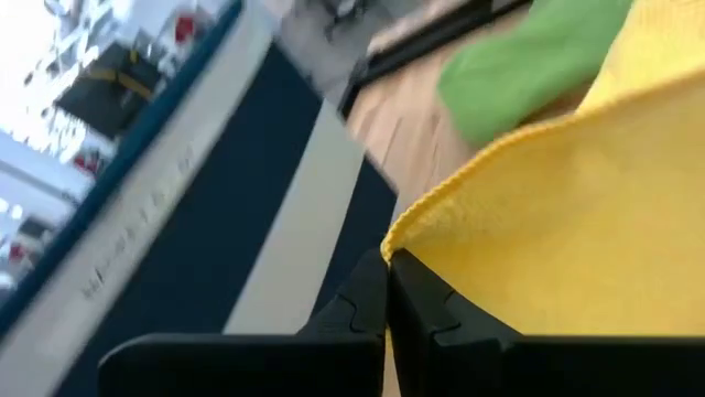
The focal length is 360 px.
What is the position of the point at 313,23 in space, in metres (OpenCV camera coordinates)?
(-0.487, -2.068, 4.108)

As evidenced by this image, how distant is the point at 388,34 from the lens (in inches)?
28.49

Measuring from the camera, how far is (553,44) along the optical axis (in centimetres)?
33.2

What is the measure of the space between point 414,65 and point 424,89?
0.089 m

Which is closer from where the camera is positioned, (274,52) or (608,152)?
(608,152)

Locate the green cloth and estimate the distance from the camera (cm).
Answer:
[529, 61], 34.4 cm

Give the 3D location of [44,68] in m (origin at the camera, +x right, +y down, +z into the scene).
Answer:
(-2.694, -1.157, 3.059)

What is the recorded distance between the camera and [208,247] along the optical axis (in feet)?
0.690

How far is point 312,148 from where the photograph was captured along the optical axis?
29.2 centimetres

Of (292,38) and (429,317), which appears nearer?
(429,317)

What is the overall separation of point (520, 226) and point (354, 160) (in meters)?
0.221

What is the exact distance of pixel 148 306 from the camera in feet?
0.600

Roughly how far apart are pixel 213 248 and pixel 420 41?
0.520 meters

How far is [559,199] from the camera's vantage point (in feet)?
0.436

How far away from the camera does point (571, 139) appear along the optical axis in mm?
135

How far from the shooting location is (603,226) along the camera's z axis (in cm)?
13.7

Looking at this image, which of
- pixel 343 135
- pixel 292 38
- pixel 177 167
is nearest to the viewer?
pixel 177 167

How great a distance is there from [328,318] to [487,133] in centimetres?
32.2
